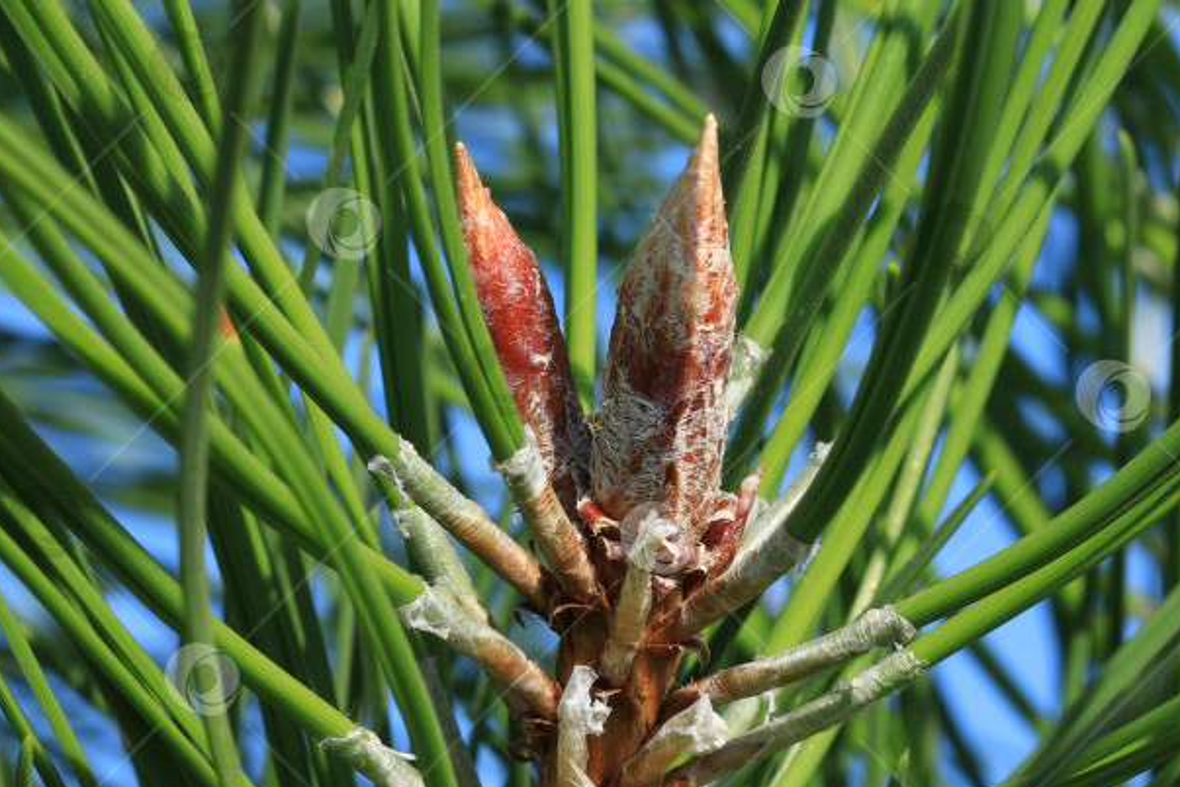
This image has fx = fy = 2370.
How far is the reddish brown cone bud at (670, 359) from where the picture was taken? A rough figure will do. The camera sees the reddish brown cone bud at (670, 359) at a depth of 0.10m.
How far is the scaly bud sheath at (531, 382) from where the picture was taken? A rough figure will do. The camera sees the scaly bud sheath at (531, 382) at a depth of 0.10m.
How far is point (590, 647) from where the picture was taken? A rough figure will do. The camera sees point (590, 647) at a depth of 0.10m.
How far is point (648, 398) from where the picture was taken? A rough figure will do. The camera sees point (648, 398) at a depth of 0.10m.
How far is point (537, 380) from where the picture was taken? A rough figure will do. The camera sees point (537, 380) at a depth of 0.10m.
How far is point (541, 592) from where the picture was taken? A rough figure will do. The camera sees point (541, 592) at a depth of 0.11m.
